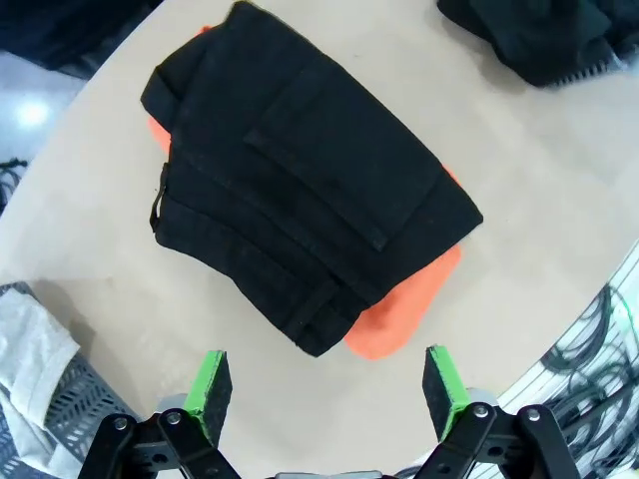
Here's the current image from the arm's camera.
Taking depth into account, what's the distance between the spot at pixel 163,131 and the spot at pixel 181,64? I need it in inches.
Roughly 2.6 inches
Estimate the distance that separates the spot at pixel 265,186 and the spot at pixel 368,136. I need it in inches.
Roughly 3.2 inches
Which one is less deep in the scene, the spot at pixel 110,45 or the spot at pixel 323,276?
The spot at pixel 323,276
What is the distance between the camera and the spot at pixel 265,186? I need it in inches.
Roughly 10.0 inches
